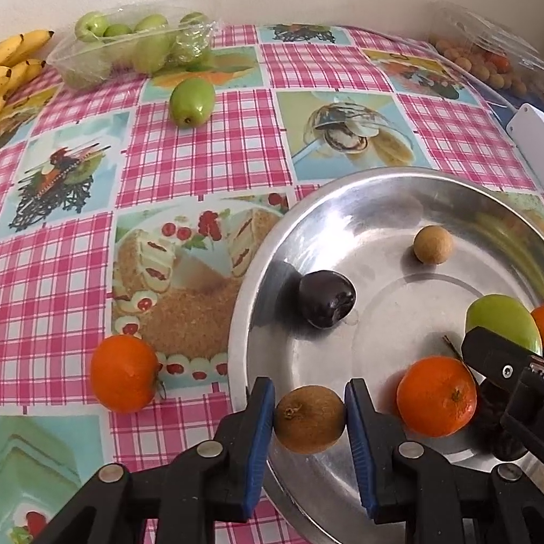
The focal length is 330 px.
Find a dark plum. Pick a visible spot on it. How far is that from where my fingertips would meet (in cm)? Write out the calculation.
Where the fingertips would meet: pixel (305, 386), depth ≈ 13.1 cm
Dark plum: pixel (325, 293), depth ≈ 16.0 cm
Forward = object depth - fingertip depth = 16.0 - 13.1 = 2.9 cm
Right of the fingertips ≈ 1.0 cm
Down from the fingertips ≈ -3.8 cm
Total distance = √(forward² + right² + down²) = √(2.9² + 1.0² + (-3.8)²) = 4.9 cm
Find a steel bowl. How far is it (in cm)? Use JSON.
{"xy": [358, 226], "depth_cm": 19.2}
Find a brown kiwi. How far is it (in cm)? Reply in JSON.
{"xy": [310, 415], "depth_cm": 10.5}
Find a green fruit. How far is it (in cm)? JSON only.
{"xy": [504, 315], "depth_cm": 14.4}
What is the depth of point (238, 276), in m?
0.183
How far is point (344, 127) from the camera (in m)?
0.244
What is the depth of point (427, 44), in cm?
35.6
